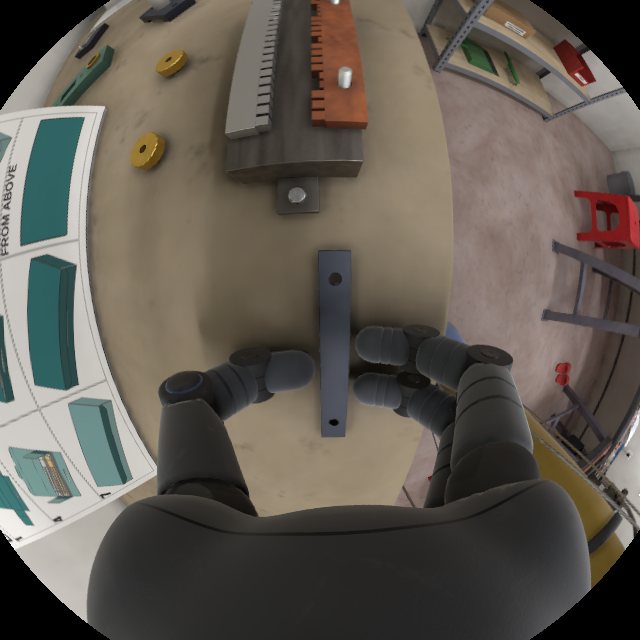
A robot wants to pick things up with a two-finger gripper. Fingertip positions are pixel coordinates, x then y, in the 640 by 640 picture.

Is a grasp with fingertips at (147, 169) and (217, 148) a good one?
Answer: No

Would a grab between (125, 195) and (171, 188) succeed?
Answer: No

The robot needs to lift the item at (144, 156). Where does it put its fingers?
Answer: [[137, 183], [171, 125]]

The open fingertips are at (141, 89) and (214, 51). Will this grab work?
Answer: Yes

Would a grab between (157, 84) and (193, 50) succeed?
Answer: Yes

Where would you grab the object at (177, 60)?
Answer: [[153, 85], [199, 49]]

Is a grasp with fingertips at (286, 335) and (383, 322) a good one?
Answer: Yes

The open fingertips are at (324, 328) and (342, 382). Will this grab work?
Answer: No

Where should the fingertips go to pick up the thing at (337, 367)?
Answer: [[302, 356], [365, 356]]

